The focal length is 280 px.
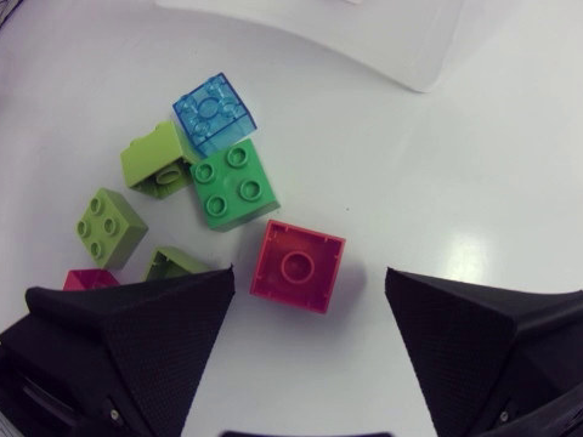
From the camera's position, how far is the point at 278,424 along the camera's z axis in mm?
122

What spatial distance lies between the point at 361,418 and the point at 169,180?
0.16 metres

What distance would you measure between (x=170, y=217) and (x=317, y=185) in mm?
79

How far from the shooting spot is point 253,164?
11.8 cm

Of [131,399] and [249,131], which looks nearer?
[131,399]

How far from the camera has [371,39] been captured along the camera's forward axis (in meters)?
0.14

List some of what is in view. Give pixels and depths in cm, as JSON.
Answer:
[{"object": "green brick", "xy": [231, 183], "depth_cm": 11.7}, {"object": "pinkish-red brick", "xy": [298, 266], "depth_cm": 11.3}]

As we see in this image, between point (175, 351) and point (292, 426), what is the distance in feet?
0.33

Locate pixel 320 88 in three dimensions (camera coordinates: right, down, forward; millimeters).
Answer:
(15, -71, 139)

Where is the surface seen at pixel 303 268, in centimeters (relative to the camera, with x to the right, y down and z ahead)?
(0.5, 2.1, 11.2)

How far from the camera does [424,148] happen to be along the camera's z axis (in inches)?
5.15

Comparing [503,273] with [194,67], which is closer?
[503,273]

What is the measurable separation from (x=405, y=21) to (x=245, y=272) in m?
0.19

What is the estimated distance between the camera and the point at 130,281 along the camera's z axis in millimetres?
137

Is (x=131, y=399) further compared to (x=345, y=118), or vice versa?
(x=345, y=118)

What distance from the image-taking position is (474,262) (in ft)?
0.40

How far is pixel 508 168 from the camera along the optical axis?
0.12 meters

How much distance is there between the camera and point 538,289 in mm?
115
